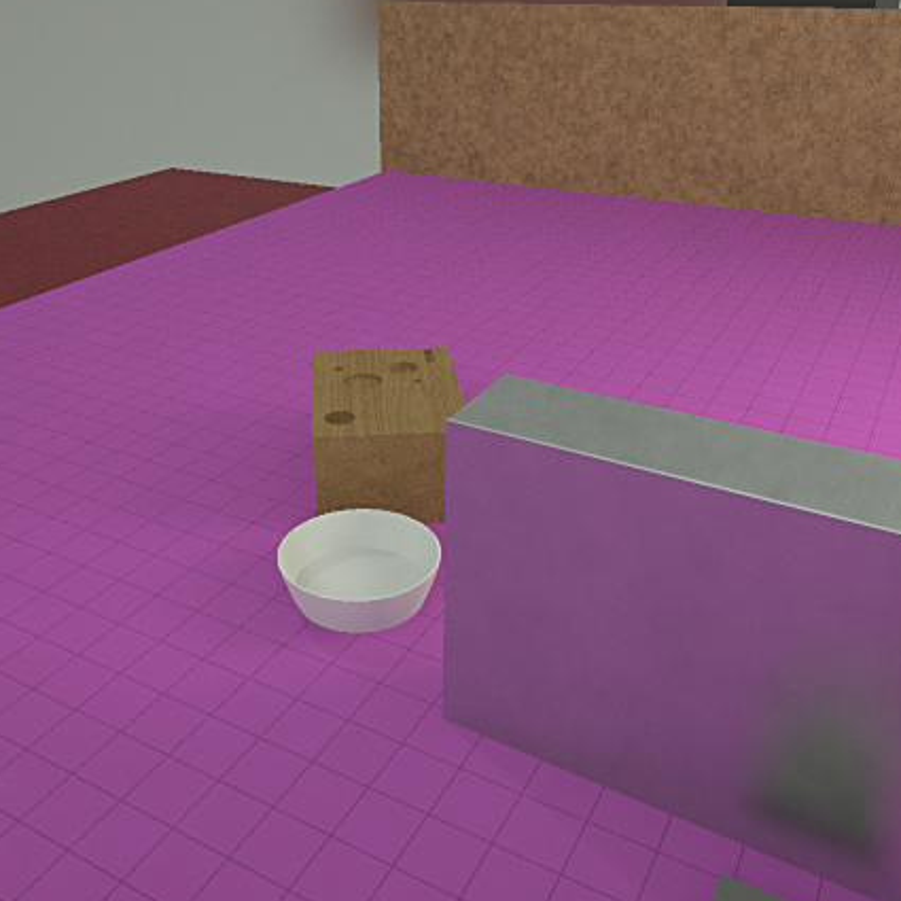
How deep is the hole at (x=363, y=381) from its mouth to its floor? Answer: 0.004 m
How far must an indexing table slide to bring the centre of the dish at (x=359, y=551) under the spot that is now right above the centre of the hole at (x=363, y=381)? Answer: 0.178 m
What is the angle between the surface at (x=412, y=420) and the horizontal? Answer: 0°
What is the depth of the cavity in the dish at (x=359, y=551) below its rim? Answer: 0.027 m
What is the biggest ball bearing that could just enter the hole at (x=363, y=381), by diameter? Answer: 0.032 m
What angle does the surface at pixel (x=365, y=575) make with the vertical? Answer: 90°
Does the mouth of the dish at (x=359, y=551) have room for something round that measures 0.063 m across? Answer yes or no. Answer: Yes
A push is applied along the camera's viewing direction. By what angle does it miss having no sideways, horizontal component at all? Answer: 62°
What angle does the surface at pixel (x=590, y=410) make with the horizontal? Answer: 0°
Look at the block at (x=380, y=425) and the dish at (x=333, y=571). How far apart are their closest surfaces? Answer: 0.027 m
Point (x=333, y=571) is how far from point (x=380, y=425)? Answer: 0.114 m
